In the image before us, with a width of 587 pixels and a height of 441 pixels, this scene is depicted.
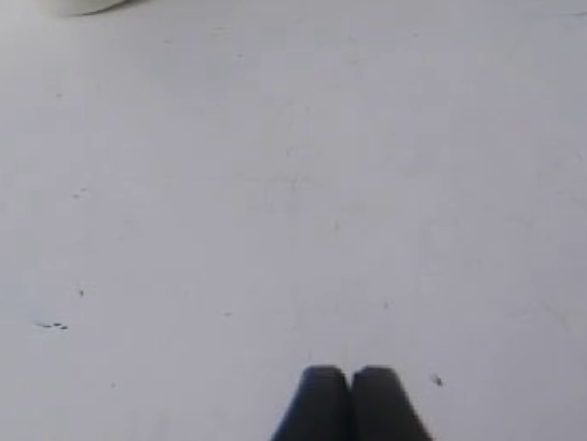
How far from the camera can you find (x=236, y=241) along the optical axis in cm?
33.1

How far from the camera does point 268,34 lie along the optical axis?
0.430 metres

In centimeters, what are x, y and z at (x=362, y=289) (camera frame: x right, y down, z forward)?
(2.5, 2.5, 29.8)

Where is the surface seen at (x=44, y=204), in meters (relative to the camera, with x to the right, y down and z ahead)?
(-0.110, -0.007, 0.379)

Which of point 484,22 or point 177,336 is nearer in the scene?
point 177,336

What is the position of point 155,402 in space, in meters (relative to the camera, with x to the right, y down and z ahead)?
(-0.047, 0.062, 0.287)

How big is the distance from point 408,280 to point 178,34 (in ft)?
0.732

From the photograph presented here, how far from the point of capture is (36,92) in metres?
0.447

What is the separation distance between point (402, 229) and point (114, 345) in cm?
11.4

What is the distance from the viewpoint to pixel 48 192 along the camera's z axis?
15.11 inches

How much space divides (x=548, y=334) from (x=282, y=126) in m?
0.160

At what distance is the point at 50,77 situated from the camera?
0.453 m

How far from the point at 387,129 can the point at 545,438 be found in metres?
0.156

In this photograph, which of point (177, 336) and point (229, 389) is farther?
point (177, 336)

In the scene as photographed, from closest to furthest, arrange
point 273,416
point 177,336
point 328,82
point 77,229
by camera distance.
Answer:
1. point 273,416
2. point 177,336
3. point 77,229
4. point 328,82

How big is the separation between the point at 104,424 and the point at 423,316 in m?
0.113

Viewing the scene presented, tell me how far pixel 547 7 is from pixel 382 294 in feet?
0.592

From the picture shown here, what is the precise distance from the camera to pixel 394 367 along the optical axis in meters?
0.272

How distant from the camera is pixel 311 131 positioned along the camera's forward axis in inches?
14.47

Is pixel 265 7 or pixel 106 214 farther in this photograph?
pixel 265 7

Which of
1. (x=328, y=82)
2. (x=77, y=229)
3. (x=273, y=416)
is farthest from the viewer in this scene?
(x=328, y=82)

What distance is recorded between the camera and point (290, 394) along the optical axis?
27.5 centimetres

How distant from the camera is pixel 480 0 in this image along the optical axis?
1.325 ft
